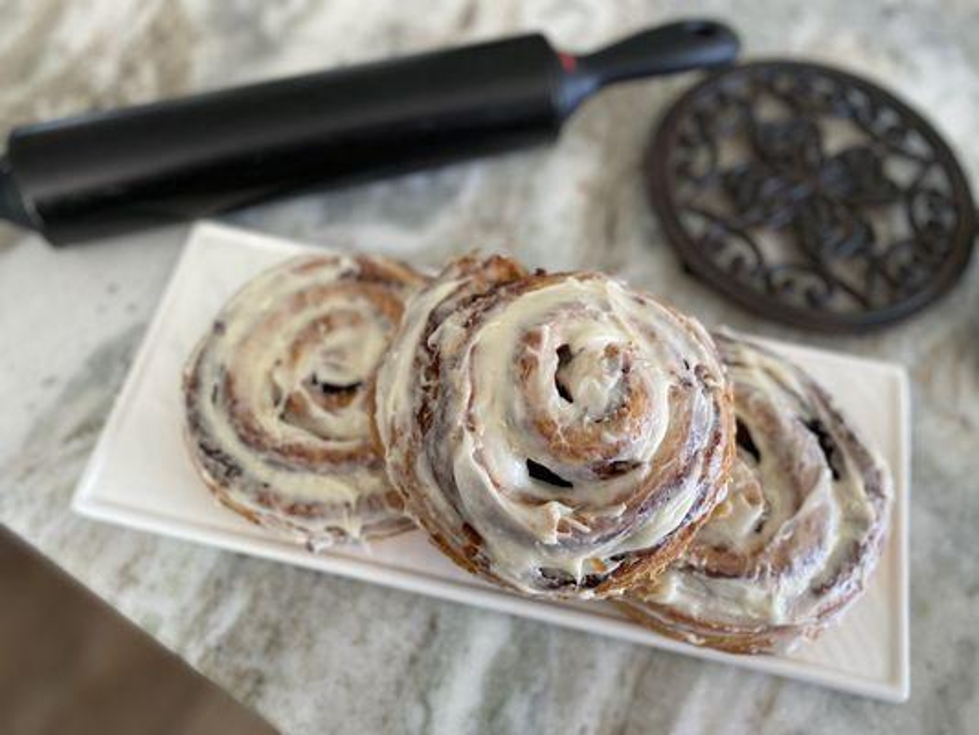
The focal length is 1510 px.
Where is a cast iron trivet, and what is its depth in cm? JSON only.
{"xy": [812, 197], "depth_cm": 78.1}
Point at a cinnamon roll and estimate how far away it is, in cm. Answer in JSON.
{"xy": [553, 425], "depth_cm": 55.3}
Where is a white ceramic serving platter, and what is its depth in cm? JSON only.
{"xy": [405, 563], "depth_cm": 64.4}
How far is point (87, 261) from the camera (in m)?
0.741
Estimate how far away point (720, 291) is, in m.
0.746
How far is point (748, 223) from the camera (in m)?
0.769
